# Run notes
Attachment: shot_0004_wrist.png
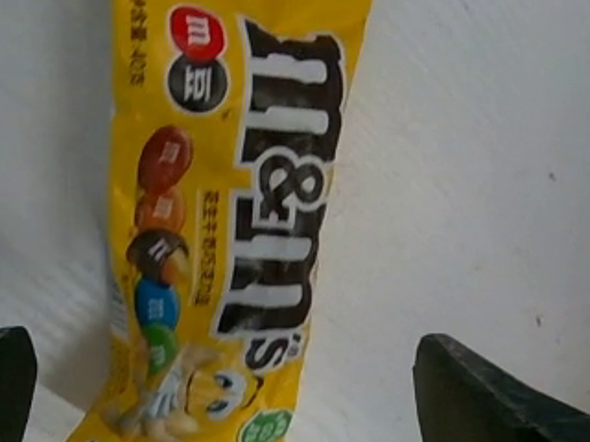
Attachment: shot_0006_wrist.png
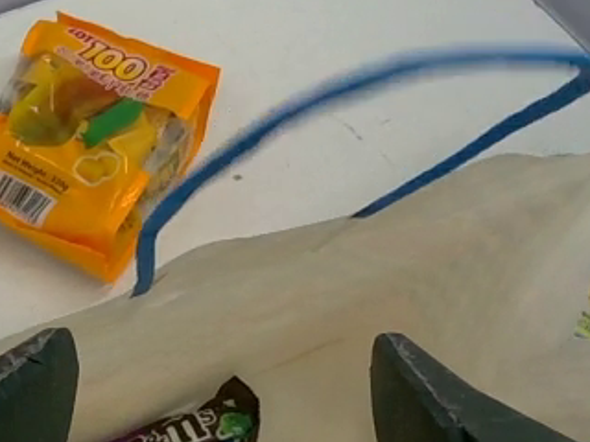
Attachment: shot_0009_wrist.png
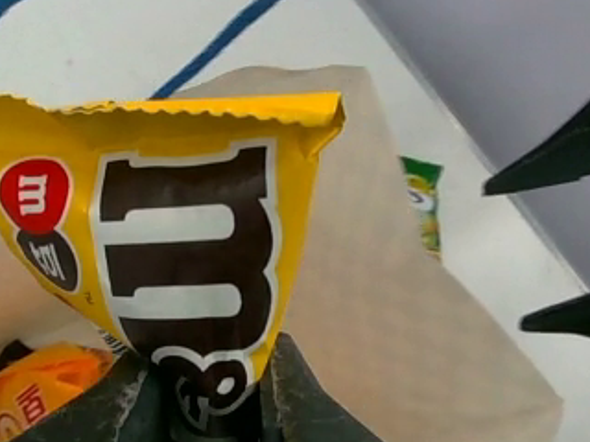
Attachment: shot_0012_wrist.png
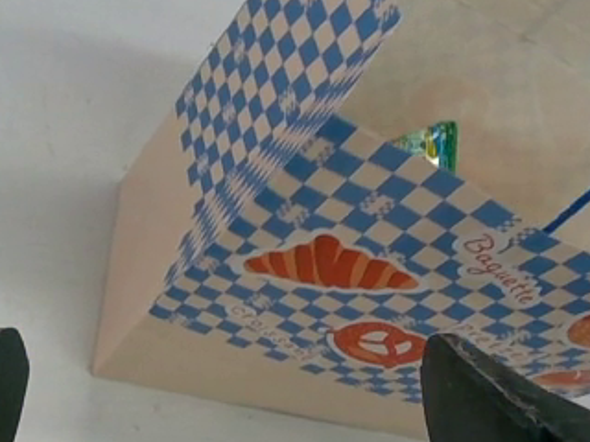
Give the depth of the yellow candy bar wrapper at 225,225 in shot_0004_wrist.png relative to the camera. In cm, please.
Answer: 16.1 centimetres
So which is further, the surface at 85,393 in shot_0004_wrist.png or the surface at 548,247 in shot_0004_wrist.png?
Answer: the surface at 548,247 in shot_0004_wrist.png
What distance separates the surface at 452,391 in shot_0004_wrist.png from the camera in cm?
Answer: 12.3 centimetres
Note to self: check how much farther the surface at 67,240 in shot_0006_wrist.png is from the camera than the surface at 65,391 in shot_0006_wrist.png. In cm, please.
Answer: 29.6 centimetres
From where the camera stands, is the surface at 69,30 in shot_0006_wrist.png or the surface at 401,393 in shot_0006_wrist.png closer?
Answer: the surface at 401,393 in shot_0006_wrist.png
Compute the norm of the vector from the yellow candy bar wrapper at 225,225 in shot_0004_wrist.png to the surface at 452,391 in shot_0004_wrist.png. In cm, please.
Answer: 6.3 centimetres
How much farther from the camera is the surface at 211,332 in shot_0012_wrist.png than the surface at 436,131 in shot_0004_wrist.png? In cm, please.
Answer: 19.5 centimetres
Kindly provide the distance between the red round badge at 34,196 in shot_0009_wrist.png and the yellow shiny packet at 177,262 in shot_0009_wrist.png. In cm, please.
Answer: 2.8 centimetres
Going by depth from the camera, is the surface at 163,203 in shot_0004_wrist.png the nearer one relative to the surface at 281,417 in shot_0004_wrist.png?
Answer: yes
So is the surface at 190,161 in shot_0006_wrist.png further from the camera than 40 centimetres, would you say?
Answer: yes
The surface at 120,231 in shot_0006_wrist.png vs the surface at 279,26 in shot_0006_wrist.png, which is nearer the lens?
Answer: the surface at 120,231 in shot_0006_wrist.png
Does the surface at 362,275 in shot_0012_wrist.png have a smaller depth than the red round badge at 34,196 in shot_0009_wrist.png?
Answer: no
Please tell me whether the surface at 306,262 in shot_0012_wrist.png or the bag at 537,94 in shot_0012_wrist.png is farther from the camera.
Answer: the bag at 537,94 in shot_0012_wrist.png
